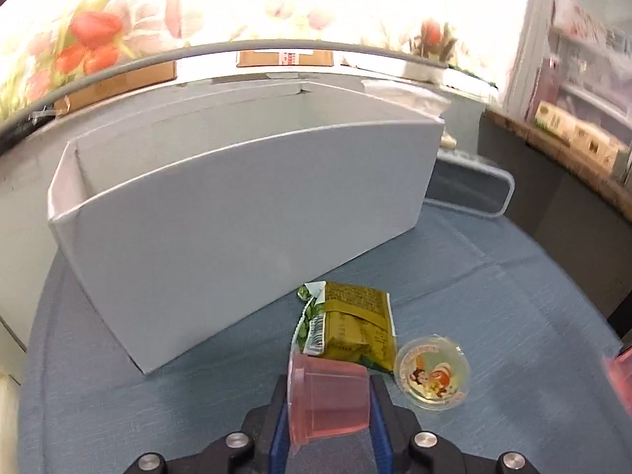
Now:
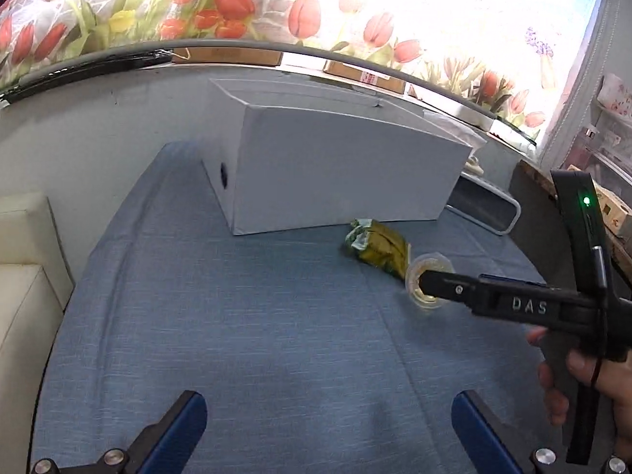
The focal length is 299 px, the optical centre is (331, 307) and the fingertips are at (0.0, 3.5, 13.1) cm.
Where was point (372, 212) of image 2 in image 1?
[324, 260]
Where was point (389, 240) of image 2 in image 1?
[357, 317]
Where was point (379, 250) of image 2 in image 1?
[346, 345]
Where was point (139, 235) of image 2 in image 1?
[48, 403]
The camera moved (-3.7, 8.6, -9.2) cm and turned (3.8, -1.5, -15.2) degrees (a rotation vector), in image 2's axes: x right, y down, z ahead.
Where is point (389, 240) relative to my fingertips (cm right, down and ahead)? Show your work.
Match in image 1: (357, 317)
Lens distortion: small
With the camera's turn undone = (357, 317) rotated by (-3.8, 1.5, 15.2) degrees = (359, 344)
Parallax in y = 344 − 240 = 104 px
Pixels from centre = 344 − 307 = 37 px
Depth = (focal length × move down − pixels from centre × move ahead) ÷ parallax = (299 × 8.6 − 37 × (-9.2)) ÷ 104 = (2571.4 − (-340.4)) ÷ 104 = 2911.8 ÷ 104 = 28.0 cm
Right of the camera = (x − centre x) × depth ÷ focal length = (389 − 331) × 28.0 ÷ 299 = 5.4 cm
Down from the camera = (y − centre y) × depth ÷ focal length = (240 − 307) × 28.0 ÷ 299 = -6.3 cm
Offset = (right, down, depth) − fingertips = (5.4, -6.3, 28.0) − (0.0, 3.5, 13.1) = (5.4, -9.8, 14.9) cm
Is that point where the fingertips would close? no
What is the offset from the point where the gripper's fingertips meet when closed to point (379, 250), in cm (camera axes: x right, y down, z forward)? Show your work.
Match in image 1: (346, 345)
Lens distortion: small
With the camera's turn undone = (346, 345) rotated by (-3.8, 1.5, 15.2) degrees = (341, 369)
Parallax in y = 369 − 250 = 119 px
Pixels from centre = 369 − 307 = 62 px
Depth = (focal length × move down − pixels from centre × move ahead) ÷ parallax = (299 × 8.6 − 62 × (-9.2)) ÷ 119 = (2571.4 − (-570.4)) ÷ 119 = 3141.8 ÷ 119 = 26.4 cm
Right of the camera = (x − centre x) × depth ÷ focal length = (379 − 331) × 26.4 ÷ 299 = 4.2 cm
Down from the camera = (y − centre y) × depth ÷ focal length = (250 − 307) × 26.4 ÷ 299 = -5.0 cm
Offset = (right, down, depth) − fingertips = (4.2, -5.0, 26.4) − (0.0, 3.5, 13.1) = (4.2, -8.5, 13.3) cm
Is that point where the fingertips would close? no
